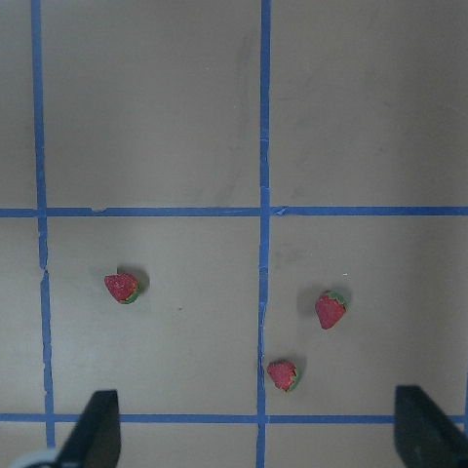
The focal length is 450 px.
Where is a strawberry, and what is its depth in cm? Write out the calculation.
Pixel: (124, 287)
Edge pixels: (107, 288), (138, 288)
Span in pixels = 138 - 107 = 31 px
Real span ~ 3.2 cm
Distance = focal length * real span / span in pixels = 450 * 3.2 / 31 = 46.5 cm
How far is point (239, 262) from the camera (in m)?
0.502
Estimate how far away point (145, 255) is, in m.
0.502
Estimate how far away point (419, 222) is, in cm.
49.5
